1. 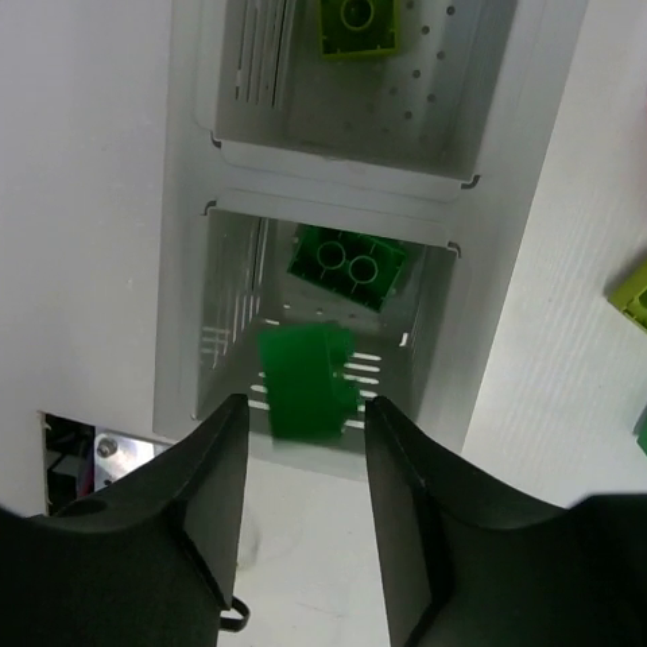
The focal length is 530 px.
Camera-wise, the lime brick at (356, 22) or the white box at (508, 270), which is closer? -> the white box
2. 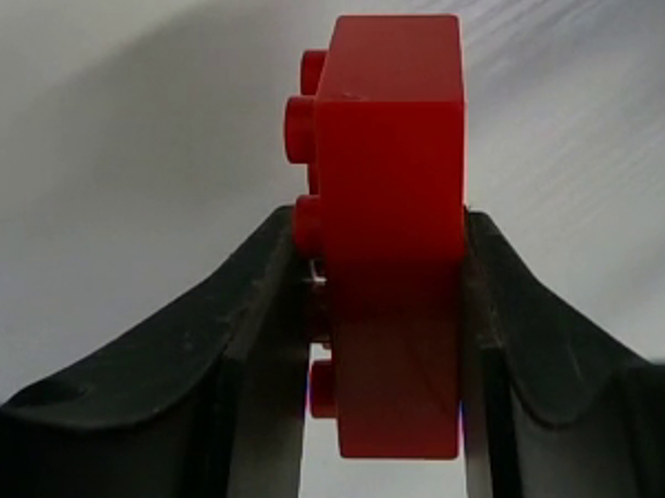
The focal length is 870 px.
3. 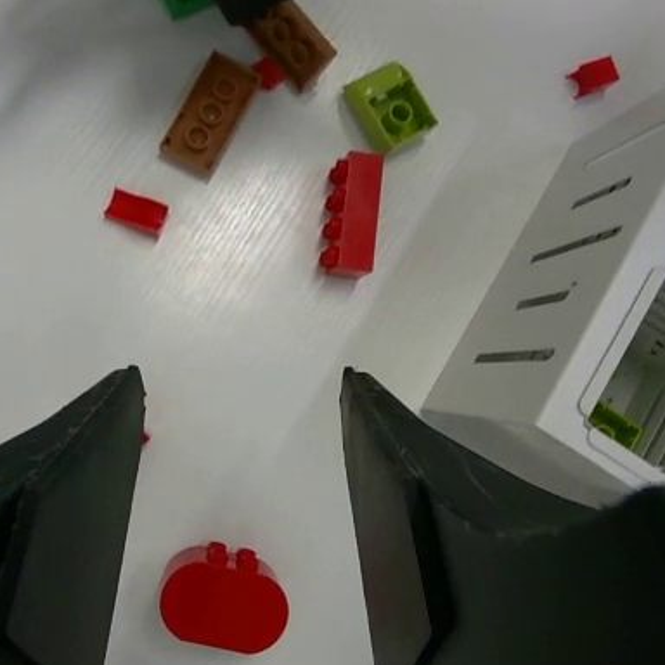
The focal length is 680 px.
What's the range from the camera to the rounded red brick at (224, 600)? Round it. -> roughly 0.33m
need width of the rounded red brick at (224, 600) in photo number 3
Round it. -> roughly 0.06m
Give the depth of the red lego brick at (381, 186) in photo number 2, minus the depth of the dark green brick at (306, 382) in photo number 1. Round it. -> -0.03m
